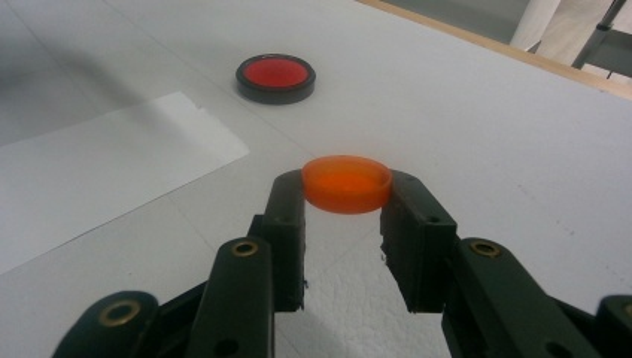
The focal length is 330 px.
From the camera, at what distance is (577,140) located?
258mm

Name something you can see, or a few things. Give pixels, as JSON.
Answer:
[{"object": "shallow orange plastic cap", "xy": [346, 182]}]

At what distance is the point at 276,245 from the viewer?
0.070 meters

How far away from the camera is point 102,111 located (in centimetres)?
24.5

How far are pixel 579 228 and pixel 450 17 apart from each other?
1615 millimetres

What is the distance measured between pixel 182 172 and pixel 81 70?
0.173 meters

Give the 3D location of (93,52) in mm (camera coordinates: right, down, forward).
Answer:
(-214, -121, 309)

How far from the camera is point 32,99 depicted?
25.0cm

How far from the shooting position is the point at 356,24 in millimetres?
411

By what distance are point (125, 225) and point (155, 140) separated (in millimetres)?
74

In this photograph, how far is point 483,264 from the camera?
2.39 inches

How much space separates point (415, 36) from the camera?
0.392 metres

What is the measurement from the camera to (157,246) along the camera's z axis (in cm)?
16.6

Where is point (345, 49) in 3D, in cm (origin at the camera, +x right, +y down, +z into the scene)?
(3.2, -14.0, 35.3)

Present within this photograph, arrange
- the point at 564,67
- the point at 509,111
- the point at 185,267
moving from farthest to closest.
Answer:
the point at 564,67
the point at 509,111
the point at 185,267

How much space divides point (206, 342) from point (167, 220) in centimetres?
14.8

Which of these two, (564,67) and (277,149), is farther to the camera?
(564,67)

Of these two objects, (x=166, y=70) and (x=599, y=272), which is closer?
(x=599, y=272)
